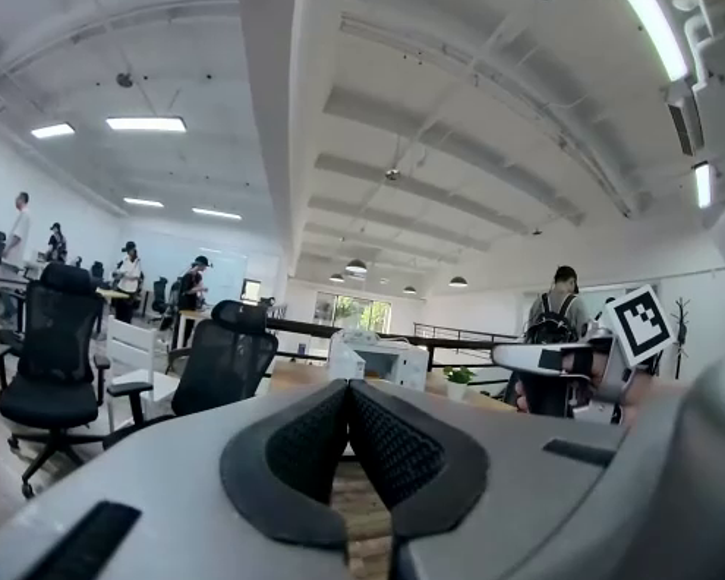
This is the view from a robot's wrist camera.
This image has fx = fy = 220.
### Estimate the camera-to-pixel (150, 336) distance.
893 mm

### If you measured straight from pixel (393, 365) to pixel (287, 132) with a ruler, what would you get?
1485 mm

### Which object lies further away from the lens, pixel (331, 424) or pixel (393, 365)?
pixel (393, 365)

